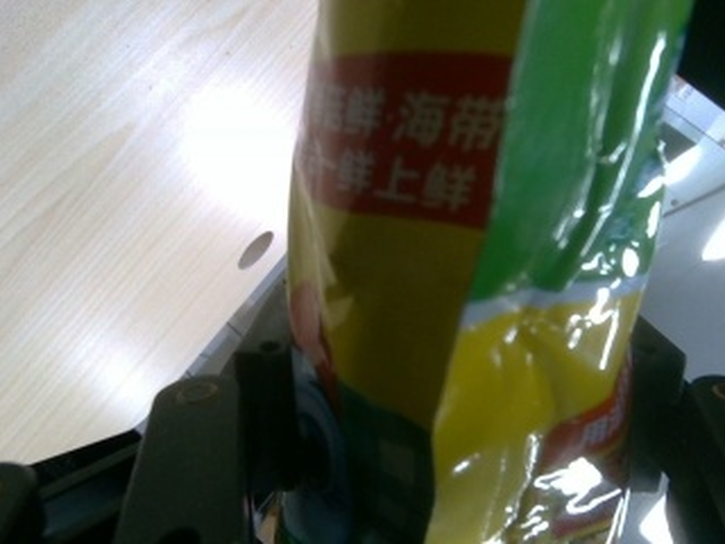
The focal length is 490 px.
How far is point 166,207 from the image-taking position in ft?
1.146

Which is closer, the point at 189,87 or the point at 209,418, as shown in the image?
the point at 209,418

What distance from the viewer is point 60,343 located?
0.355 m

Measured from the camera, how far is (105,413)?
50.8 cm

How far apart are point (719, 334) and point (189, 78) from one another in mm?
3307

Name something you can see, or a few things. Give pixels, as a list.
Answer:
- crinkled yellow-and-green foil (442, 227)

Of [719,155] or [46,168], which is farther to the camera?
[719,155]

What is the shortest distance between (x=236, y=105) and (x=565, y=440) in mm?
323

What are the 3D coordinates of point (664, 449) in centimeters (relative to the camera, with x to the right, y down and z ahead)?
(4.6, 2.7, 7.2)

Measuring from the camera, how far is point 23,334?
0.316 m

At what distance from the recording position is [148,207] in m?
0.333

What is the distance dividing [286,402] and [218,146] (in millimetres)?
311

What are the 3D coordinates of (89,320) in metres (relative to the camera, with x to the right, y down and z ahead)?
(-0.198, 0.035, 0.368)

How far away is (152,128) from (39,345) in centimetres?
17.1

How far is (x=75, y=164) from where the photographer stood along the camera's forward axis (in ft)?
0.839

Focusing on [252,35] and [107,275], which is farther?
[107,275]

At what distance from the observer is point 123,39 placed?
0.228m

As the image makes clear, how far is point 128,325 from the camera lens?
1.389ft
